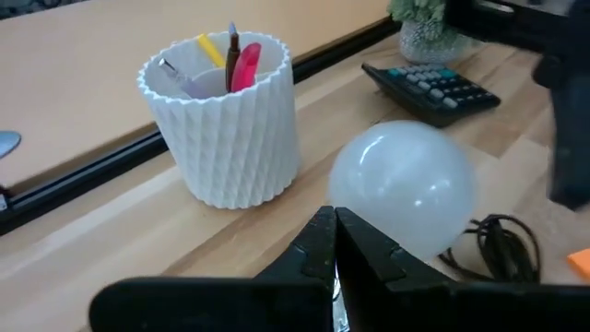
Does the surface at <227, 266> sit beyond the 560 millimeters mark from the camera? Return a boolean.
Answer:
false
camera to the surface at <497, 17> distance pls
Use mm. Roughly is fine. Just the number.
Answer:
151
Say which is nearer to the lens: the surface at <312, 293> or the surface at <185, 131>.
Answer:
surface at <312, 293>
